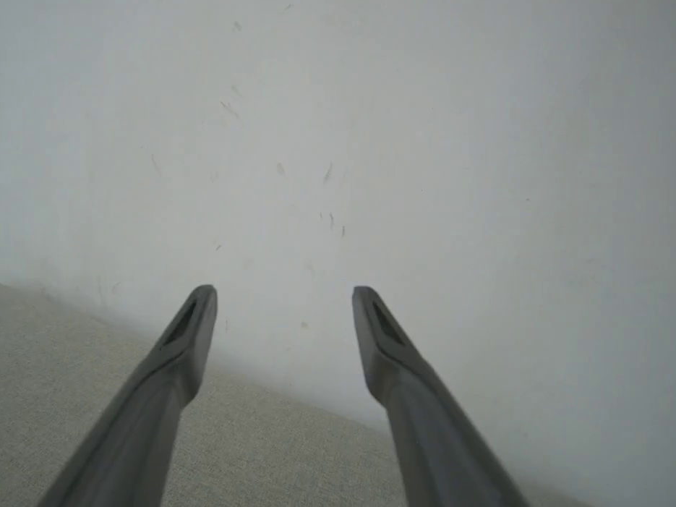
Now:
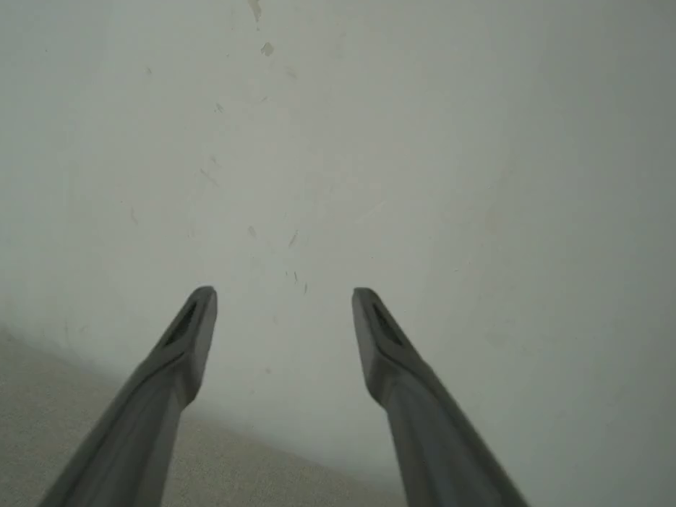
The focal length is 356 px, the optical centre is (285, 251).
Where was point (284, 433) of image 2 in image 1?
[323, 391]
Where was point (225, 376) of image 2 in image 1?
[258, 331]
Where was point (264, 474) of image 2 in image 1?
[300, 432]
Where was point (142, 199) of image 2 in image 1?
[161, 142]
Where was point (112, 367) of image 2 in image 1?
[145, 323]
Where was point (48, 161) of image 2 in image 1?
[65, 110]
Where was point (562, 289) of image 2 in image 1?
[664, 220]
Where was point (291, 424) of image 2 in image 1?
[331, 381]
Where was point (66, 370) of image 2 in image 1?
[95, 324]
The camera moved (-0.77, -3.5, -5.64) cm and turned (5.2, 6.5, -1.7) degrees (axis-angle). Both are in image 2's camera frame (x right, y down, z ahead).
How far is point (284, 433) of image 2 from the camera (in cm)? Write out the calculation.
Same point in image 1: (323, 391)
Lens distortion: small
With the camera's turn undone = (323, 391) rotated by (-5.2, -6.5, 1.7) degrees = (278, 429)
Shift in x = 278 − 284 = -6 px, too small to triangulate
Depth by eye ≈ 57.8 cm
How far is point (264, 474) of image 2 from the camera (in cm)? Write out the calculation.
Same point in image 1: (300, 432)
Lens distortion: small
With the camera's turn undone = (300, 432) rotated by (-5.2, -6.5, 1.7) degrees = (253, 475)
Shift in x = 253 − 264 = -11 px
Pixels from centre = 253 − 285 = -32 px
Depth = (focal length × move right − pixels from centre × move ahead) / shift = (356 × (-0.77) − (-32) × (-5.64)) / (-11) = (-274.12 − 180.48) / (-11) = -454.6 / (-11) = 41.3 cm
